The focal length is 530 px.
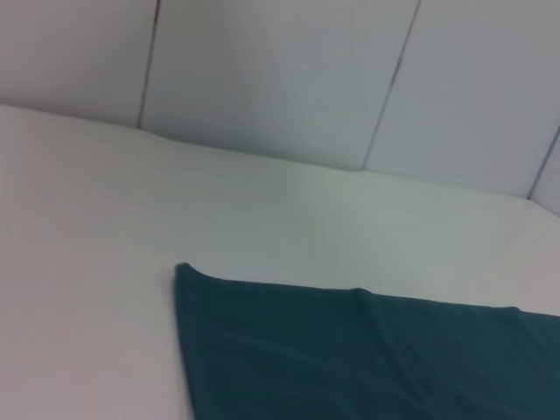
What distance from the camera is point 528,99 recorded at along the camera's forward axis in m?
0.991

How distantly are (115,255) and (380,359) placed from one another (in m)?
0.244

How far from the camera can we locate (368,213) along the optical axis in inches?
29.99

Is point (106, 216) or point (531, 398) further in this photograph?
point (106, 216)

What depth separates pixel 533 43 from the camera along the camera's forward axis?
0.941m

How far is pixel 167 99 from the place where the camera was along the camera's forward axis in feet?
2.668

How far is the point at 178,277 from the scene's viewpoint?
0.464 meters

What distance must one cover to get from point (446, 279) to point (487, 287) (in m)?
0.056

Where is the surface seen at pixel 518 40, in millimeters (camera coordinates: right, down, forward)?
(421, -299, 931)

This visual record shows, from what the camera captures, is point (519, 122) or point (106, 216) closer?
point (106, 216)

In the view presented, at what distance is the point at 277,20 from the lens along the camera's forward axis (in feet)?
2.643

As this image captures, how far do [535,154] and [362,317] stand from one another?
737 mm

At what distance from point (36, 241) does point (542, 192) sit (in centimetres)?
95.8

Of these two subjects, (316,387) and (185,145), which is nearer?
(316,387)

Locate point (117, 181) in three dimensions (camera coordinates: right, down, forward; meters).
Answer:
(-0.183, -0.037, 0.623)

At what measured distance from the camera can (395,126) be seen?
937 mm

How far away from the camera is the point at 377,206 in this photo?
0.804 m

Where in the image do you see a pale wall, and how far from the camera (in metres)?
[280, 79], 0.845 metres
